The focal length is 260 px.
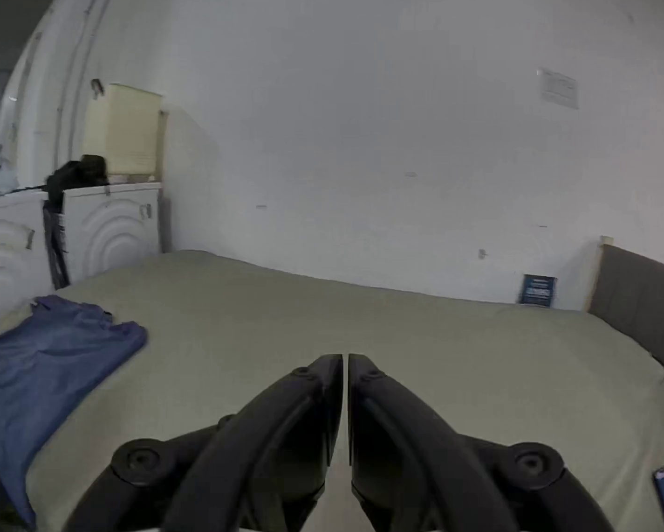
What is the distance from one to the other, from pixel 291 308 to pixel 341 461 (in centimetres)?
52.8

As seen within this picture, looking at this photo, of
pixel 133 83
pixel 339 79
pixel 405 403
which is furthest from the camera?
pixel 133 83

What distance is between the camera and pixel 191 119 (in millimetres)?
1144

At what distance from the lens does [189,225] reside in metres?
1.30

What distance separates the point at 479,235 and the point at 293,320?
788mm

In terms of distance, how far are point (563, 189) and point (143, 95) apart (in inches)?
80.95

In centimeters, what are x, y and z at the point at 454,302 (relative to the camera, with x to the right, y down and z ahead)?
(46.5, 14.5, 93.8)

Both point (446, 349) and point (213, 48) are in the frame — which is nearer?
point (446, 349)

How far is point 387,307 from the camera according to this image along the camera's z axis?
0.87 metres

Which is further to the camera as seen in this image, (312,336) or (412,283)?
(412,283)

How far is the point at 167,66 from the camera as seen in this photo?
3.585ft

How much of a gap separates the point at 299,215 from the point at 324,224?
11.9cm

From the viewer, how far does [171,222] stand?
1338 mm

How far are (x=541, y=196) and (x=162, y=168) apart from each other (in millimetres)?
1926

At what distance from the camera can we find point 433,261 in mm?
1035

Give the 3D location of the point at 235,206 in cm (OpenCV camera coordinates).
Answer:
(-46.9, -27.8, 119.9)

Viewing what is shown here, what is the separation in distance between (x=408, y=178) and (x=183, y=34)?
1.60m

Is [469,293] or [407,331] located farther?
[469,293]

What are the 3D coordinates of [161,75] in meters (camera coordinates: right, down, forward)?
(-1.071, -1.126, 1.116)

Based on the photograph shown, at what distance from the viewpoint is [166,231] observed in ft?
4.47

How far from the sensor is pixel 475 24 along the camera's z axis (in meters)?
0.70

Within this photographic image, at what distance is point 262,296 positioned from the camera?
0.87 meters

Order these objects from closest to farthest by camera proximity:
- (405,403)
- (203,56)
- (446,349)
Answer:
(405,403), (446,349), (203,56)
